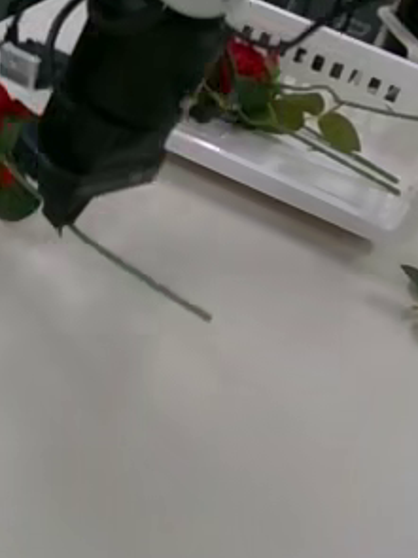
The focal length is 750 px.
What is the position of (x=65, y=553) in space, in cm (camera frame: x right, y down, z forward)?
(-8.6, 16.4, 44.1)

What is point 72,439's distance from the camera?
1.649 feet

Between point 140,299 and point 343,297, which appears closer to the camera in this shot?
point 140,299

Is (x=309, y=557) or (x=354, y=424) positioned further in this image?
(x=354, y=424)

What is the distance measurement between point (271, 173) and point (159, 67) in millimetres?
319

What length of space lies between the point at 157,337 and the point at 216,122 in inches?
14.48

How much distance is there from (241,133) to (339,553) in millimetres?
524

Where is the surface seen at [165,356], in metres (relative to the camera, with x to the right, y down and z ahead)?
(-0.035, 0.061, 0.585)

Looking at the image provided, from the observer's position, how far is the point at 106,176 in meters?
0.518

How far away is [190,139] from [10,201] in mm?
224

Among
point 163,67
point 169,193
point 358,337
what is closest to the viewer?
point 163,67

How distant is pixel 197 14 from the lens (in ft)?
1.364

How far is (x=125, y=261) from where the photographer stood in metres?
0.659

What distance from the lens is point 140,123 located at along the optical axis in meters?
0.487

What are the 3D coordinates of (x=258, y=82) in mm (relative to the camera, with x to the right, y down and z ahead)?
(55, -220, 831)

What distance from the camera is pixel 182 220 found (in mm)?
729

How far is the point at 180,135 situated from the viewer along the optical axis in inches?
30.38

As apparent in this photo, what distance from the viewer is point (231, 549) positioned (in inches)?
18.63

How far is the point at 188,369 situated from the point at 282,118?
0.388 meters

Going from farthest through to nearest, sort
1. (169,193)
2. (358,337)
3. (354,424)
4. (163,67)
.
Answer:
(169,193) → (358,337) → (354,424) → (163,67)

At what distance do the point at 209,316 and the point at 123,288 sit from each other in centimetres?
7.6

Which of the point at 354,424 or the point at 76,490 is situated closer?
the point at 76,490

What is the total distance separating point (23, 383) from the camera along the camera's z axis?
52.7cm
